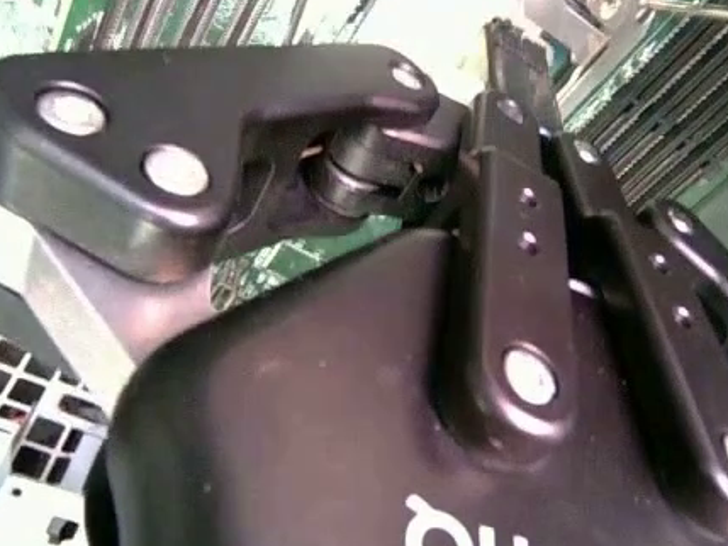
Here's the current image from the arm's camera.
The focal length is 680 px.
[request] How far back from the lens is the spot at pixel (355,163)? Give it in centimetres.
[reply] 11 centimetres
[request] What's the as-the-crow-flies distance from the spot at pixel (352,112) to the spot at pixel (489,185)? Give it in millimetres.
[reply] 24 millimetres
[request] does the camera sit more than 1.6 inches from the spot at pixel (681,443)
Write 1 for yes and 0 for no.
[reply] 1
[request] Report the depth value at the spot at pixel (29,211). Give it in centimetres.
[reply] 7 centimetres
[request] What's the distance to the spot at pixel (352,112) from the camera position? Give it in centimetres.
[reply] 10 centimetres
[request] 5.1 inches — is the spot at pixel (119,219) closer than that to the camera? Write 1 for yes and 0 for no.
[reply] 1
